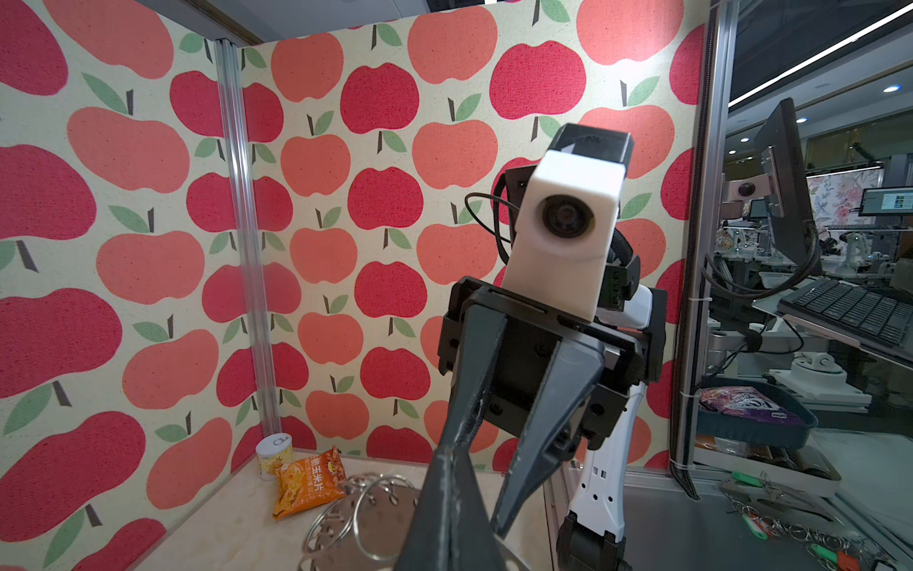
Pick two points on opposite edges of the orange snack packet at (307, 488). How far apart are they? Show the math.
Physical size ≈ 10.0 cm
Opposite edges: (298, 460), (313, 506)
Size in pixels = √((313 - 298)² + (506 - 460)²) = 48 px
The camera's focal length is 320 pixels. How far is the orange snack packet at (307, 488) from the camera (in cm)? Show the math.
Depth = focal length · physical size / size in pixels = 320 · 10.0 / 48 = 66.7 cm
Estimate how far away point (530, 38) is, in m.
0.640
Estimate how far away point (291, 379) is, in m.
0.881
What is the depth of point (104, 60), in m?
0.561
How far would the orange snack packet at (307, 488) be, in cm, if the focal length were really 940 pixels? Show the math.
Depth = focal length · physical size / size in pixels = 940 · 10.0 / 48 = 195.8 cm
